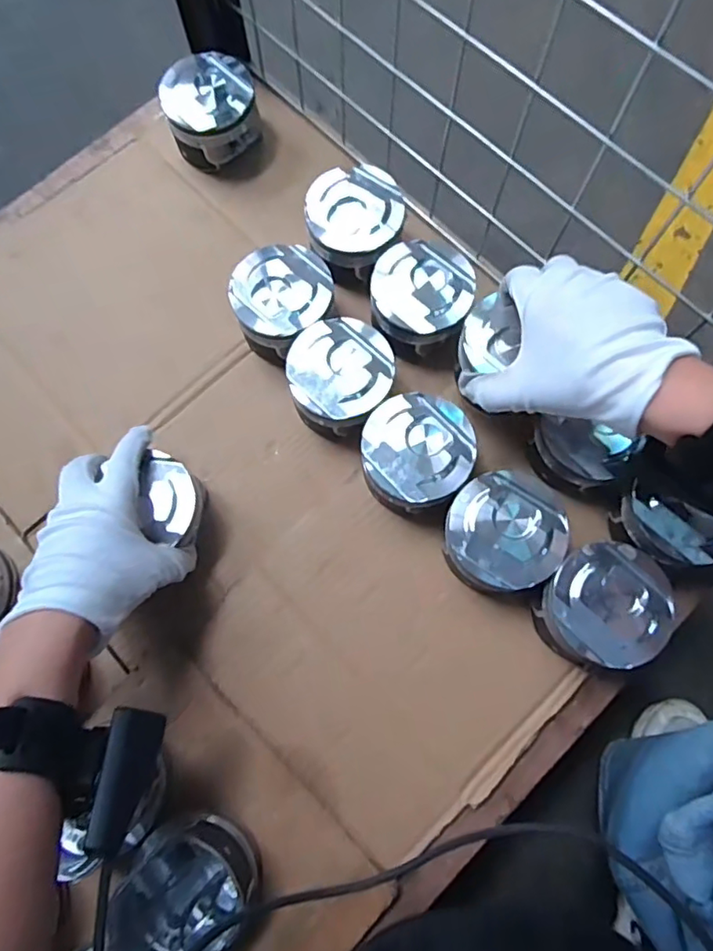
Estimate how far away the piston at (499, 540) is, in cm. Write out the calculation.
Edges: (444, 534), (570, 534)
True size ≈ 9.6 cm
Size in the image = 570 − 444 = 126 px
Focal length ≈ 570 px
Depth = focal length × true size ÷ size in the image = 570 × 9.6 ÷ 126 = 43.4 cm
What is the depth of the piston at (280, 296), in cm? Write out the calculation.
Edges: (322, 259), (246, 341)
True size ≈ 9.6 cm
Size in the image = √((322 − 246)² + (341 − 259)²) = 112 px
Depth = focal length × true size ÷ size in the image = 570 × 9.6 ÷ 112 = 48.9 cm
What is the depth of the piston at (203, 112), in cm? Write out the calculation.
Edges: (184, 57), (230, 163)
True size ≈ 11.1 cm
Size in the image = √((230 − 184)² + (163 − 57)²) = 116 px
Depth = focal length × true size ÷ size in the image = 570 × 11.1 ÷ 116 = 54.5 cm
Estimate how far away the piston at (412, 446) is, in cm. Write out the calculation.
Edges: (418, 392), (418, 513)
True size ≈ 9.6 cm
Size in the image = 513 − 392 = 121 px
Depth = focal length × true size ÷ size in the image = 570 × 9.6 ÷ 121 = 45.2 cm
